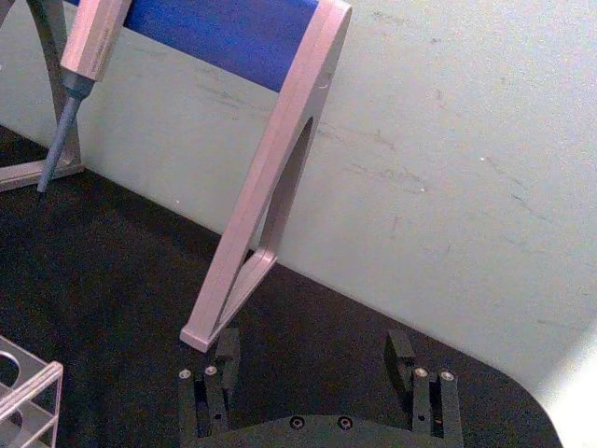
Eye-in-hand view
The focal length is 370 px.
How far does the spot at pixel x=529, y=327 lie from the point of view of this shot, in centimeters? Return JSON. Answer: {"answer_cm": 40.1}
I need the actual distance from the spot at pixel x=576, y=413 to the rack at x=28, y=393, not the on-screen one. In centimeters, please. Return JSON. Answer: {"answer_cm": 53.4}
What is the depth value of the spot at pixel x=248, y=101, in centimeters? Return JSON. Answer: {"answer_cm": 40.5}
Depth difference? the spot at pixel x=277, y=235 vs. the spot at pixel x=261, y=13. In centimeters, please. Return JSON. Answer: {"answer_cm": 14.8}
hey which is further back, the spot at pixel x=369, y=231 or the rack at x=28, y=393
Return JSON. Answer: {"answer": "spot at pixel x=369, y=231"}
Which of these is closer to the viewer: the spot at pixel x=562, y=216 or the spot at pixel x=576, y=413? Return JSON. Answer: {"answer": "spot at pixel x=562, y=216"}
Find the distance between the spot at pixel x=529, y=327 and the spot at pixel x=248, y=101. In centimeters, please. Return JSON. Answer: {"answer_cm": 39.8}
